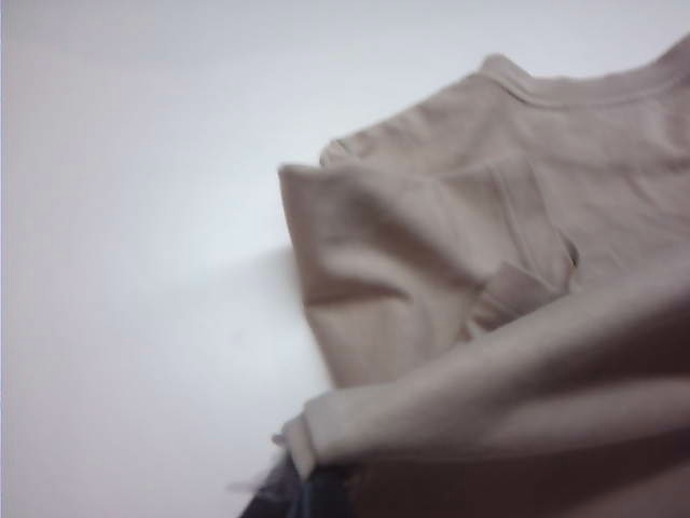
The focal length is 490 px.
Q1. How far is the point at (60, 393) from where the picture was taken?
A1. That's 233 mm.

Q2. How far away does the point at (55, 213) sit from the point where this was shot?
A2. It's roughly 272 mm from the lens.

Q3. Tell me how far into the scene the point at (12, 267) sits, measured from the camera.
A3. That's 257 mm.

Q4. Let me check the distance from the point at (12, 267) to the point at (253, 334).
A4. Roughly 132 mm in a straight line.

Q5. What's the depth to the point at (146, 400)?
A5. I'd estimate 234 mm.

